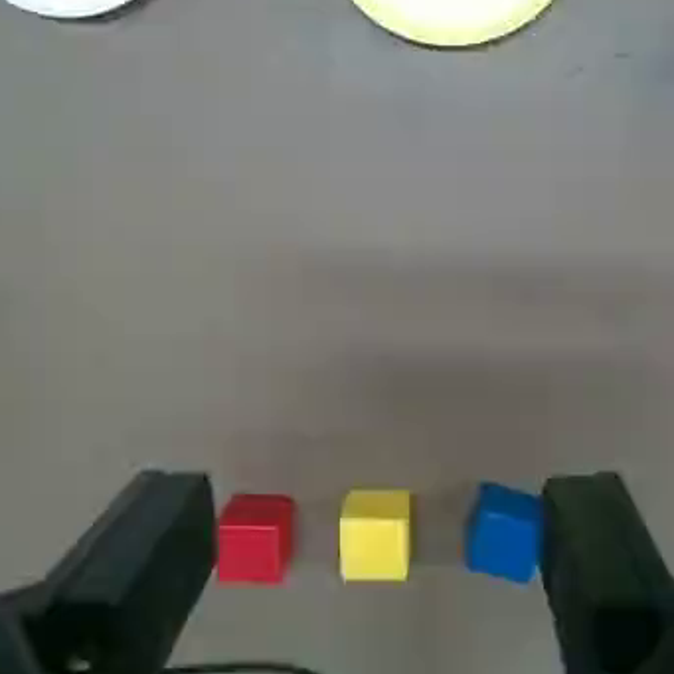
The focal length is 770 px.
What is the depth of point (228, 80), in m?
0.560
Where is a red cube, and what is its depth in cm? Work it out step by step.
Position in the image: (255, 526)
Edges: (253, 581), (258, 494)
Apparent size = sqrt((258 - 253)^2 + (581 - 494)^2) = 87 px
Actual size: about 6.4 cm
Distance = focal length * actual size / apparent size = 770 * 6.4 / 87 = 56.6 cm
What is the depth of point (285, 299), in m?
0.585
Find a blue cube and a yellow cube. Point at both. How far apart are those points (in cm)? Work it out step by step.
Blue cube: at (506, 522), depth: about 55.6 cm
Yellow cube: at (374, 516), depth: about 56.4 cm
Offset in the image plane: about 9.7 cm
Depth offset = 56.4 - 55.6 = 0.8 cm
Total distance = sqrt(offset in the image plane^2 + depth offset^2) = sqrt(9.7^2 + 0.8^2) = 9.7 cm
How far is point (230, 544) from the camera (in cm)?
56.5
